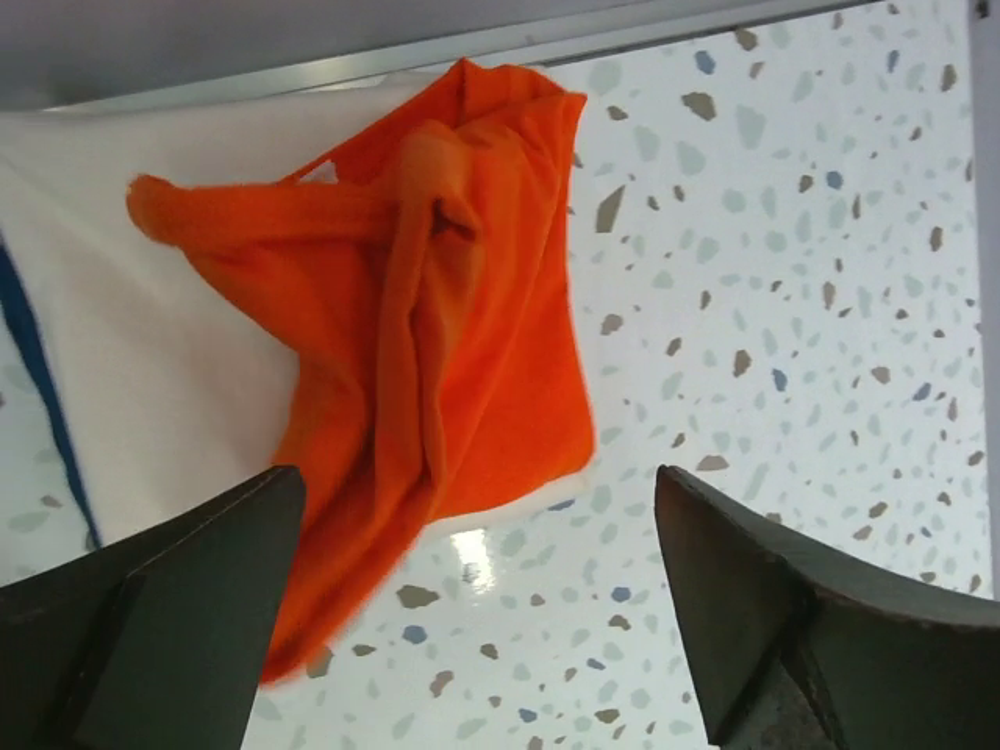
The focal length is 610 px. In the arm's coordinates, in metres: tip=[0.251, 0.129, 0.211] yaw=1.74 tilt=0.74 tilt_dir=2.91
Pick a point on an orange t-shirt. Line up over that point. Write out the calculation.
Orange t-shirt: at (453, 330)
Where the gripper would land: (401, 403)
Offset right in the image: about 0.021 m
Offset up in the image: about 0.028 m
Image right, in the arm's axes = (cos(yaw), sin(yaw)) = (cos(1.74), sin(1.74)) = (-0.168, 0.986)
Image up, in the arm's axes = (-sin(yaw), cos(yaw)) = (-0.986, -0.168)
Move = offset right * image right + offset up * image up = 0.021 * (-0.168, 0.986) + 0.028 * (-0.986, -0.168) = (-0.031, 0.016) m
Goal = tip + move = (0.251, 0.129) + (-0.031, 0.016) = (0.220, 0.145) m
Distance to move = sqrt((-0.031)^2 + 0.016^2) = 0.035 m
Lined up before the move (within 0.02 m)? 0.035 >= 0.02, so no
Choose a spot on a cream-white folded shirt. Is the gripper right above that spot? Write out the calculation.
Cream-white folded shirt: at (172, 358)
Where the gripper would land: (401, 403)
Offset right in the image: about -0.088 m
Offset up in the image: about 0.014 m
Image right, in the arm's axes = (cos(yaw), sin(yaw)) = (cos(1.74), sin(1.74)) = (-0.168, 0.986)
Image up, in the arm's axes = (-sin(yaw), cos(yaw)) = (-0.986, -0.168)
Move = offset right * image right + offset up * image up = -0.088 * (-0.168, 0.986) + 0.014 * (-0.986, -0.168) = (0.001, -0.089) m
Goal = tip + move = (0.251, 0.129) + (0.001, -0.089) = (0.252, 0.040) m
Distance to move = sqrt(0.001^2 + (-0.089)^2) = 0.089 m
Lined up (within 0.02 m)? 0.089 >= 0.02, so no
